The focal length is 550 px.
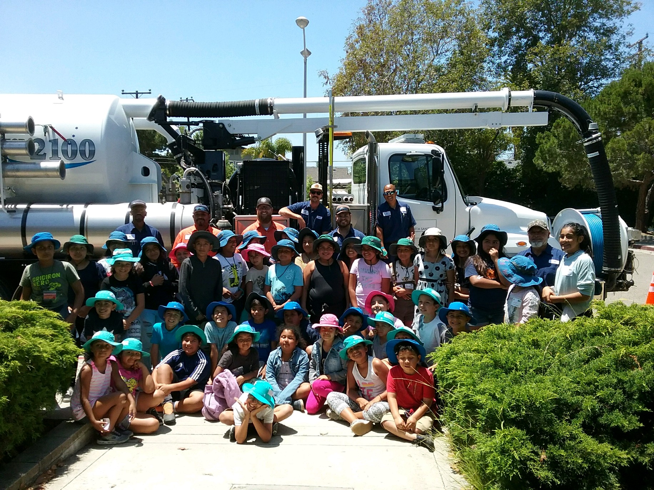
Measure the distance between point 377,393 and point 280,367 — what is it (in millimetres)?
1019

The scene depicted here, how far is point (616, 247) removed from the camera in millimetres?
8047

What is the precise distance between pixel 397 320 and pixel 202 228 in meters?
2.80

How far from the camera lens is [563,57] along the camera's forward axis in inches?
991

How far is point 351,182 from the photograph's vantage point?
10.8 metres

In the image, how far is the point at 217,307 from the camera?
5.82 m

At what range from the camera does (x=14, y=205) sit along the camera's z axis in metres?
7.80

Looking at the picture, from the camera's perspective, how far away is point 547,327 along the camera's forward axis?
4496 mm

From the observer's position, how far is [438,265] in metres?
6.09

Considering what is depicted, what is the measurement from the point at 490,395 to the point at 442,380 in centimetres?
101

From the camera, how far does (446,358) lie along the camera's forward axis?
439 cm

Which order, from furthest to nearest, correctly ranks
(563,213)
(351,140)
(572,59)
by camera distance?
(572,59), (351,140), (563,213)

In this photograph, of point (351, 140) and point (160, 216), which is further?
point (351, 140)

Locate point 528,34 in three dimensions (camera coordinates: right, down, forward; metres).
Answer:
(10.18, -10.65, 27.72)

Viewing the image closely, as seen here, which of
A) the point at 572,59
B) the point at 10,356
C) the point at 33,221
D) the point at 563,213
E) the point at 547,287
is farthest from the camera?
the point at 572,59

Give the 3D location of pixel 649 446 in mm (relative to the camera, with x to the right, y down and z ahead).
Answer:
(1970, 1232, 3355)

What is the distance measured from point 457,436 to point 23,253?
6563mm

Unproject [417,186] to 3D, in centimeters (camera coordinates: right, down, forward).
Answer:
(141, -91, 860)

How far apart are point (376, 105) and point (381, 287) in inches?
154

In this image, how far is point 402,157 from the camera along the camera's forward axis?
8547mm

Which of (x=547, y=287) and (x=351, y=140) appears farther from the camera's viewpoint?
(x=351, y=140)

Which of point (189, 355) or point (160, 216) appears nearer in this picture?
point (189, 355)

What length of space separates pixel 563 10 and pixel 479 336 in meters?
27.6
